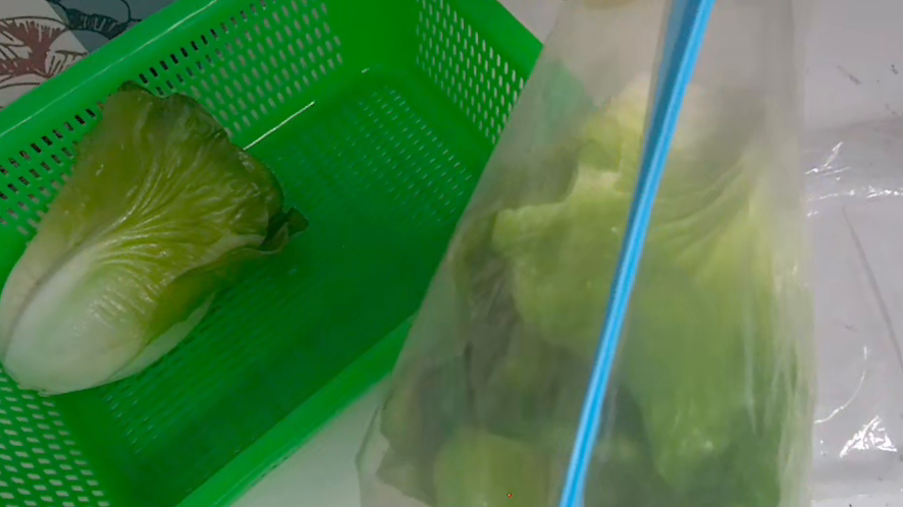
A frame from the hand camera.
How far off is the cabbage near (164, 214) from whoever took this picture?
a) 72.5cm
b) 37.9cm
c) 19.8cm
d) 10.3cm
b
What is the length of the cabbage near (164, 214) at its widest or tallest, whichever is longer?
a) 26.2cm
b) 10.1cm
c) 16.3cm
c
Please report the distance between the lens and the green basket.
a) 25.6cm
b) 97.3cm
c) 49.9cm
c
